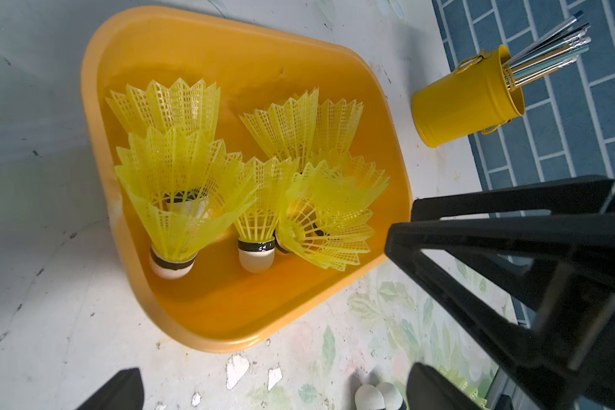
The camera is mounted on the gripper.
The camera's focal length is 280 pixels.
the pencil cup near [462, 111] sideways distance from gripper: right 26.6 cm
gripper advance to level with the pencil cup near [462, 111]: 35.4 cm
